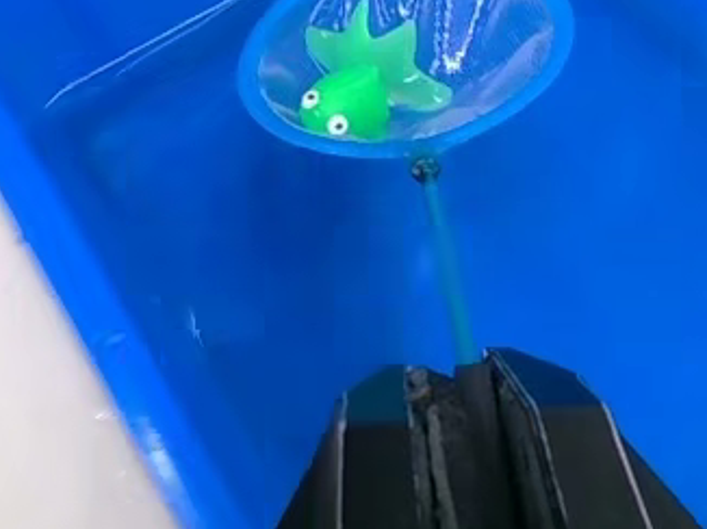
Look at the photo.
* **the green fish near (356, 81) distance from viewpoint (centimeters):** 19.6
* **range to the surface at (98, 96) (centimeters):** 26.1
* **estimated depth of the surface at (40, 18) (centimeters):** 24.2
